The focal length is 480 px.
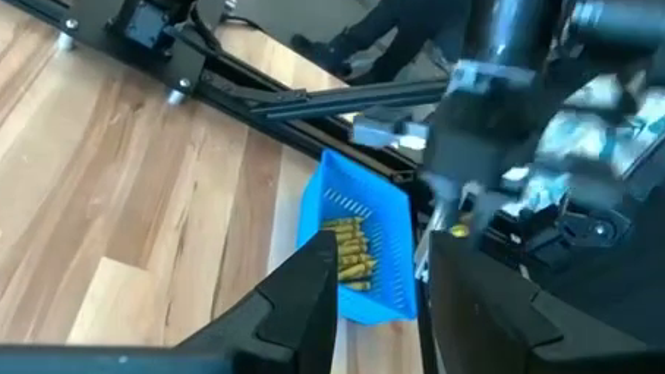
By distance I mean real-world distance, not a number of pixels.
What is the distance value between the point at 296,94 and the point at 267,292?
0.449 m

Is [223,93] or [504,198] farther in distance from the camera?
[223,93]

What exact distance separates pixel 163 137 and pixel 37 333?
0.201 metres

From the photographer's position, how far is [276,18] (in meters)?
1.930

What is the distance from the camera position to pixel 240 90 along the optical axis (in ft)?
1.662

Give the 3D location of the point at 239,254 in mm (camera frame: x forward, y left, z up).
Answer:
(421, 82, -59)

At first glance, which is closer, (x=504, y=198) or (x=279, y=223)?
(x=504, y=198)

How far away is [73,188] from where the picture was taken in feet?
1.192

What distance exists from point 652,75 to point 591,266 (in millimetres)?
442

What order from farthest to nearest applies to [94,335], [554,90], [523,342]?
[94,335], [554,90], [523,342]

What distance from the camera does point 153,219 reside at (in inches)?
15.33

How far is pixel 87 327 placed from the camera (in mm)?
316

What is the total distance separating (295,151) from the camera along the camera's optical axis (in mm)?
547

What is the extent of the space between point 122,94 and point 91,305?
20.4 centimetres

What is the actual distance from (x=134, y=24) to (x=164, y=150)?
119 mm

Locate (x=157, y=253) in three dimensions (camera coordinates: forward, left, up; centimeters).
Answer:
(37.6, 13.7, -5.1)

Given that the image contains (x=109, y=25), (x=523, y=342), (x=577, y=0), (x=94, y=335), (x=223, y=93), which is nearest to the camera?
(x=523, y=342)

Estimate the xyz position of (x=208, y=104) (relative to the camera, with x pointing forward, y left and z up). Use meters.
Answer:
(0.502, 0.131, 0.087)

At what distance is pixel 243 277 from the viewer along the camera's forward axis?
412 millimetres

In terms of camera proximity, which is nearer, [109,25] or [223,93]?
[109,25]

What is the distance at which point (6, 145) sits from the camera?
34.9cm

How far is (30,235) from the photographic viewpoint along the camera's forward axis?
326mm

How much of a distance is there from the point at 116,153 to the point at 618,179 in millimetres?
376
